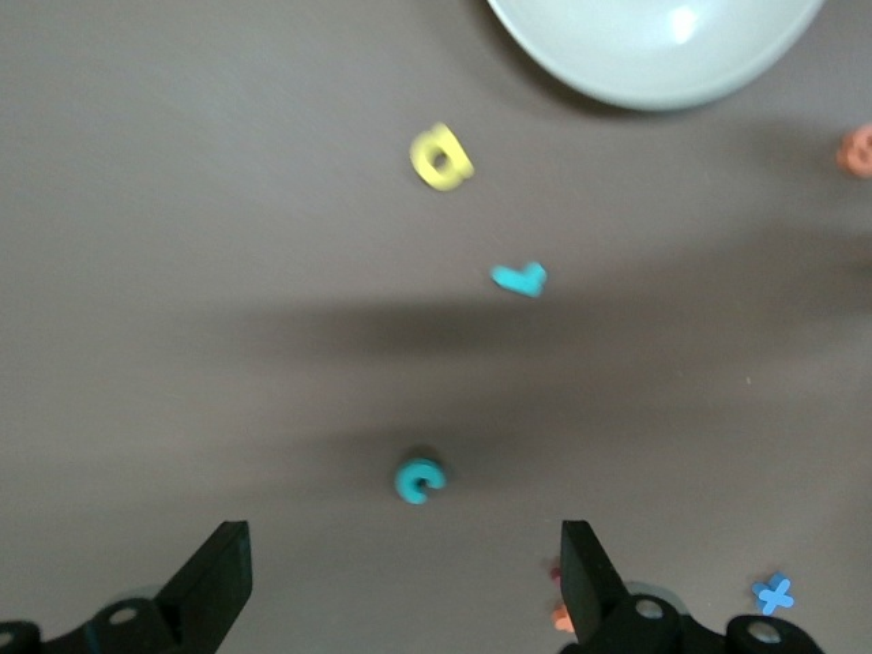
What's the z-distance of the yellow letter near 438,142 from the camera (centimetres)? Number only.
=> 26.7
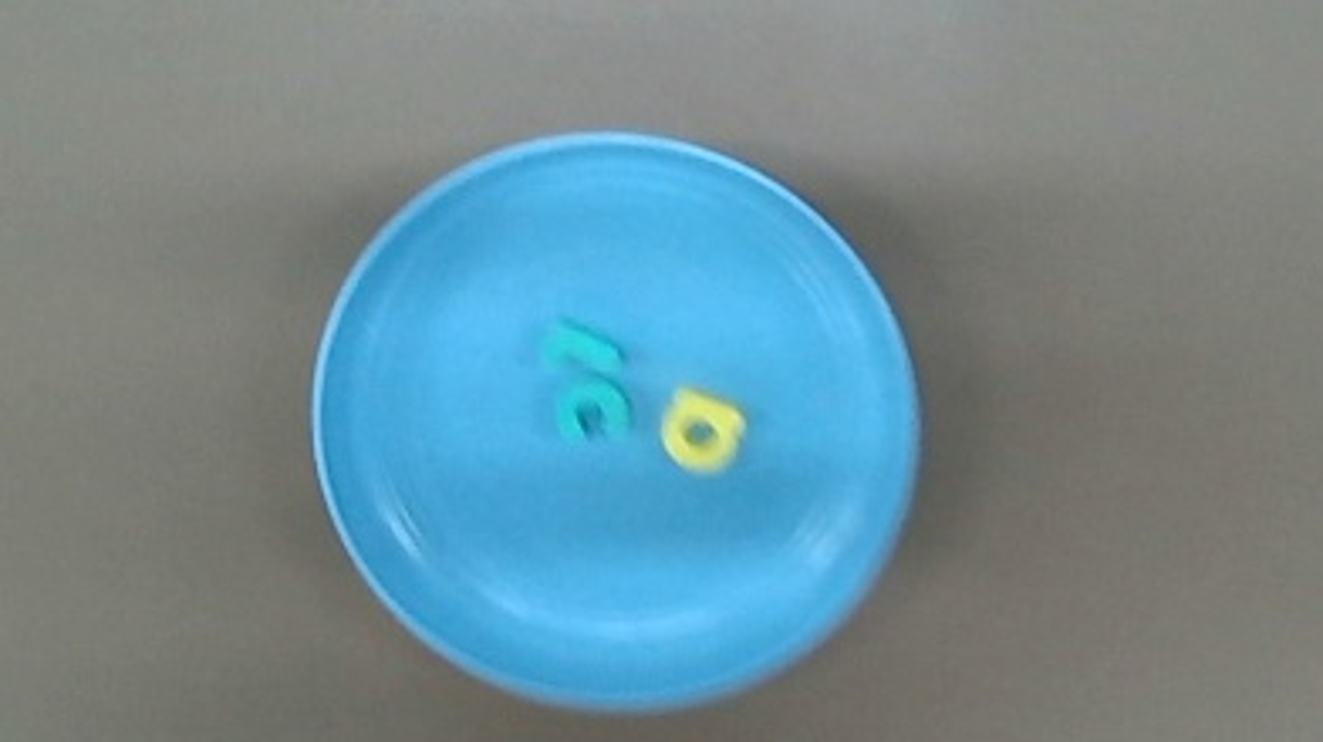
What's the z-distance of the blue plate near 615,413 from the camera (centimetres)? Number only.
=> 44.3
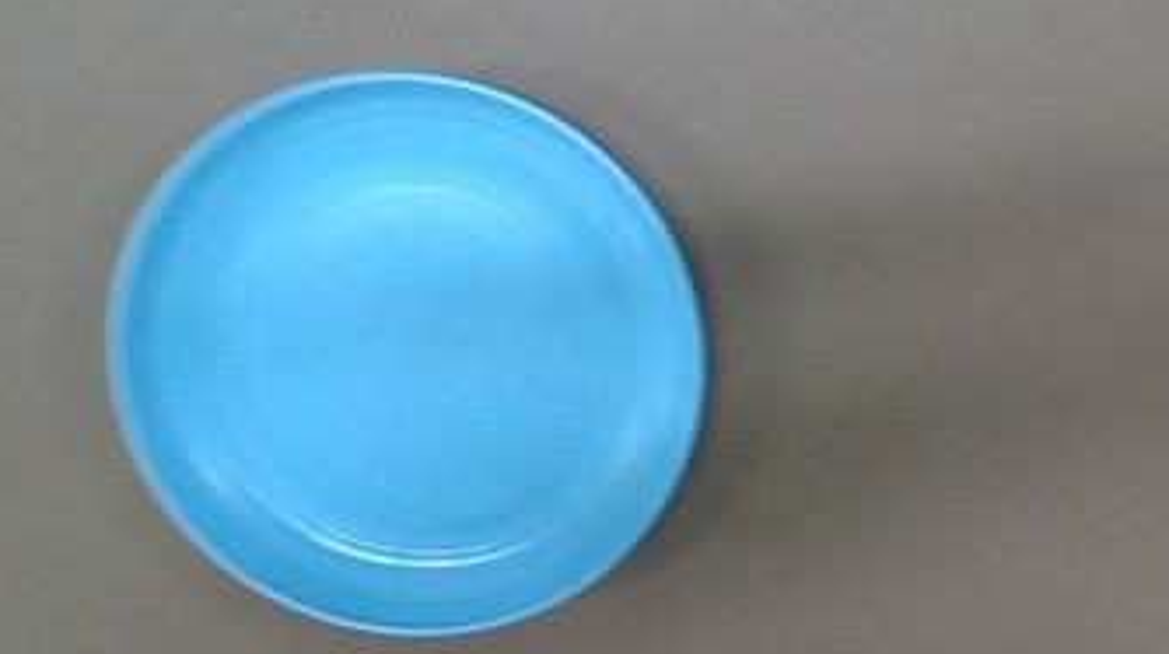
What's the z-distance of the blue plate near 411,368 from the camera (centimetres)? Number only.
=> 47.8
